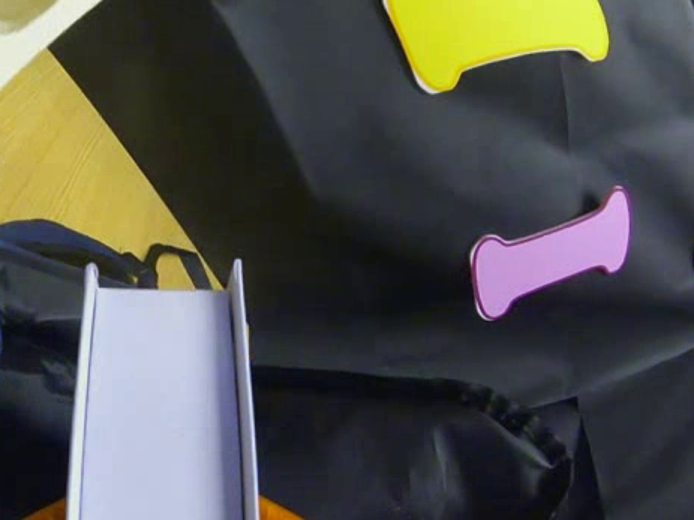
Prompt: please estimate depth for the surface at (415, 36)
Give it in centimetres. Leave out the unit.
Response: 44.7

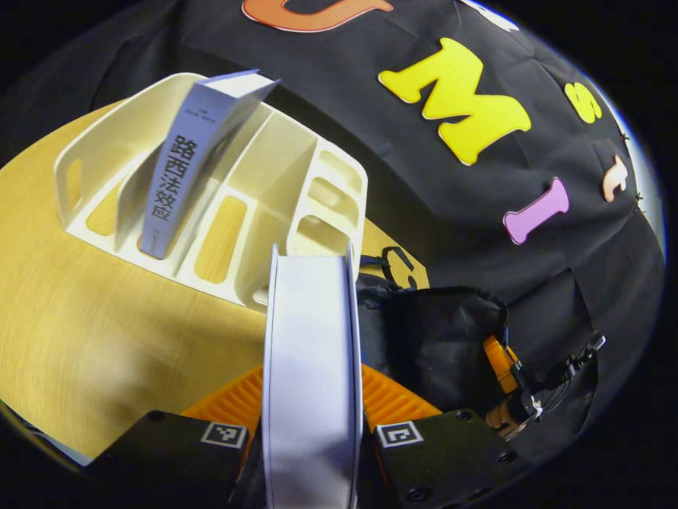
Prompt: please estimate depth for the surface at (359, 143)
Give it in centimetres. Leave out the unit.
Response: 51.8

